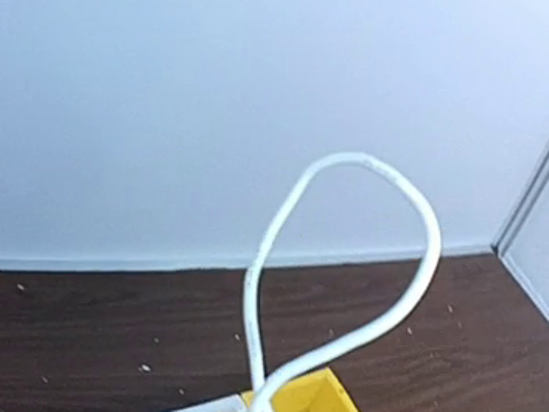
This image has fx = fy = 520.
I'm wondering how far the spot at pixel <78, 128> is from the spot at pixel <434, 394>. Give it in millimetres.
=> approx 612 mm
I'm wondering how far the spot at pixel <394, 283> is from the spot at pixel <321, 330>. Give it in millimetres.
=> approx 194 mm
I'm wondering how far the spot at pixel <216, 128> is from the spot at pixel <167, 126>. Give it in millimetres.
=> approx 68 mm
